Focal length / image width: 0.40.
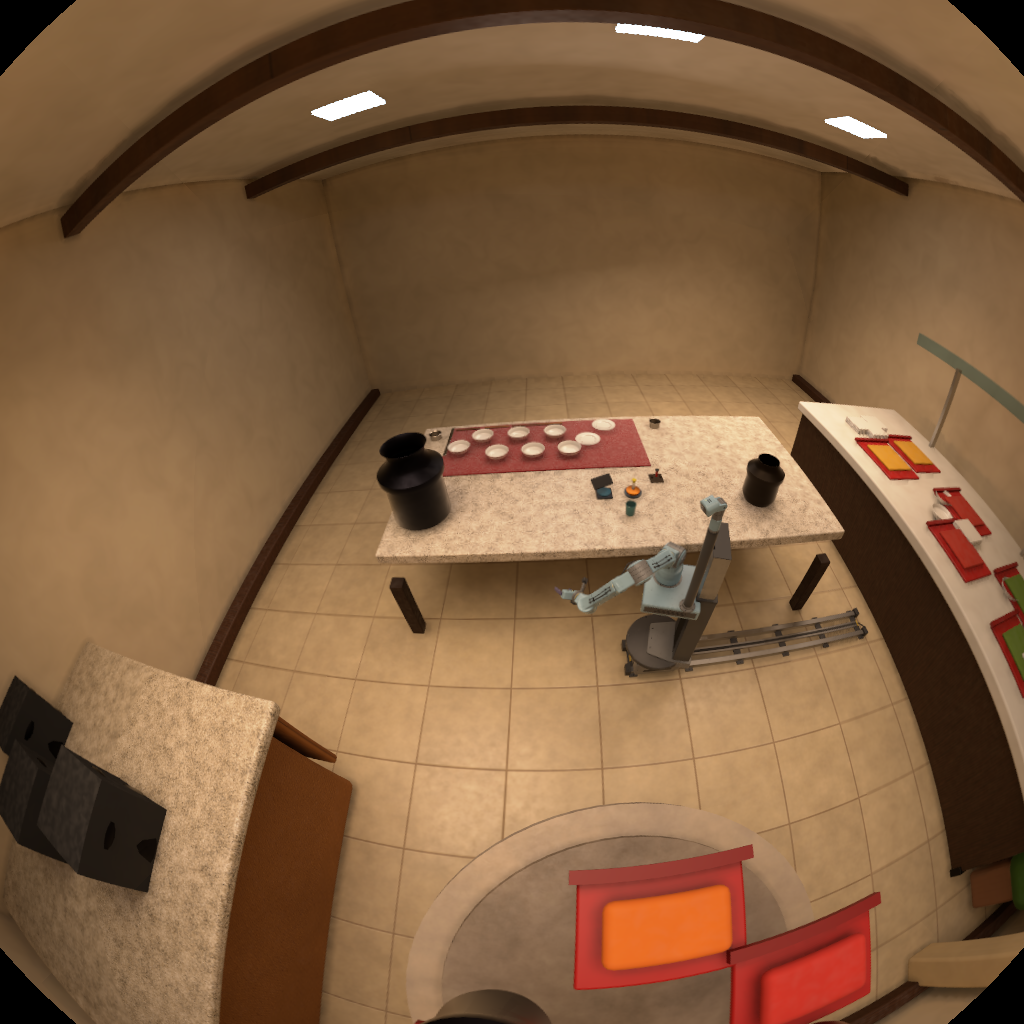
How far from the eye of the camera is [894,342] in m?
3.358

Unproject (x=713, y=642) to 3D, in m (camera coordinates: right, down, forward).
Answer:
(1.519, 0.984, 2.689)

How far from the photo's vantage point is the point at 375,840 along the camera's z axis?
72.43 inches

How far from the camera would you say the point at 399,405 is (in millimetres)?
6365

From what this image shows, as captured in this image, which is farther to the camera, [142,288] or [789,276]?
[789,276]

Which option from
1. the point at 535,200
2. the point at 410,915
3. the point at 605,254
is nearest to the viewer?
the point at 410,915

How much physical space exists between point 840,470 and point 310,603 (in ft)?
17.088

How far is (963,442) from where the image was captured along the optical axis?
245.9cm

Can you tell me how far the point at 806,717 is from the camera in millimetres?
2068

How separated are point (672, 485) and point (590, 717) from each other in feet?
5.518

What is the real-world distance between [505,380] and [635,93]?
16.140 feet

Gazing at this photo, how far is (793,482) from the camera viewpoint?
8.434ft

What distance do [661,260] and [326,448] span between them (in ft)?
18.881

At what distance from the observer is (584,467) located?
291.7 centimetres

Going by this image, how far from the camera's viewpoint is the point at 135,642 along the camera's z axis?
2.042 metres

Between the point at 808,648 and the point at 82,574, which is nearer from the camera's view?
the point at 82,574

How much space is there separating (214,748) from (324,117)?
14.115ft

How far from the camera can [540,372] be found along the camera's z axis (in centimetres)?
653.3

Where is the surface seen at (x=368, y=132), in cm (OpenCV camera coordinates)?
(-149.6, -395.7, 271.0)

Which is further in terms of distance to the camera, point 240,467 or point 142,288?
point 240,467

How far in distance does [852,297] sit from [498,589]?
6586 millimetres

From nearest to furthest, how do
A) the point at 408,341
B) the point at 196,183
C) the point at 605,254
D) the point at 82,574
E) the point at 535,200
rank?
the point at 82,574, the point at 196,183, the point at 535,200, the point at 605,254, the point at 408,341

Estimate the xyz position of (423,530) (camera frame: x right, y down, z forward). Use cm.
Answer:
(-57.7, 12.1, 259.9)
